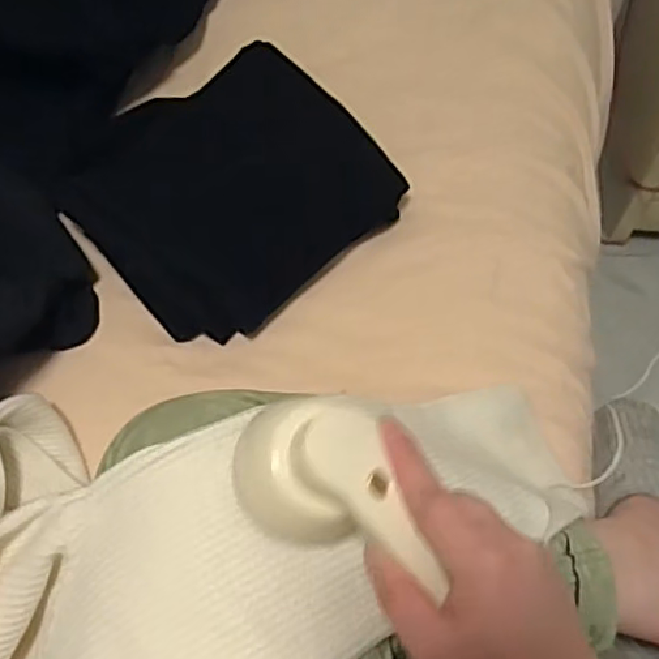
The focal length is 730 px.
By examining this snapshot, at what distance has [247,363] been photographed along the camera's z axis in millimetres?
643

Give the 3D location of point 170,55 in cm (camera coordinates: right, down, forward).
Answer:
(-17.9, -30.6, 83.6)

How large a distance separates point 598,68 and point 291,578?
80.4cm

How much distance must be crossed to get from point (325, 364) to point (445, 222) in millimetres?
188

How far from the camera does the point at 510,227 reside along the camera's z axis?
714 millimetres

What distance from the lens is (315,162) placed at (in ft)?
2.21

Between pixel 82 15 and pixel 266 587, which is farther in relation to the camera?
pixel 82 15

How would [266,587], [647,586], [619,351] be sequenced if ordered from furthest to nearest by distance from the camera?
[619,351]
[647,586]
[266,587]

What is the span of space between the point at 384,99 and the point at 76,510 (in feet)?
1.76

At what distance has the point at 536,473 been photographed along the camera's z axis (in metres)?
0.59

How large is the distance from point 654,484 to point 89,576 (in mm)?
478

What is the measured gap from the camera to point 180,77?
821mm

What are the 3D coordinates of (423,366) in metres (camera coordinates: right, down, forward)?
(0.082, 0.033, 0.644)

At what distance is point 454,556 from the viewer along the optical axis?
32.6cm

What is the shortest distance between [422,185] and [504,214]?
85mm

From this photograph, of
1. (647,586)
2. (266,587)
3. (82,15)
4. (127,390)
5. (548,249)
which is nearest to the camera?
(266,587)

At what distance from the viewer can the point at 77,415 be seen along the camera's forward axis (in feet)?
2.06

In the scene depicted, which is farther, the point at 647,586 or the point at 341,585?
the point at 647,586

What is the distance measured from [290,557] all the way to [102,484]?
0.12 metres

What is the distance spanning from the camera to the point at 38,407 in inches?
23.53

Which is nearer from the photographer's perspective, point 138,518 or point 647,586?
point 138,518

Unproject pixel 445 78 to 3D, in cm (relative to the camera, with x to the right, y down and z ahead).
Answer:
(12.2, -26.4, 79.1)

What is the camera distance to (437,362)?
0.65 meters
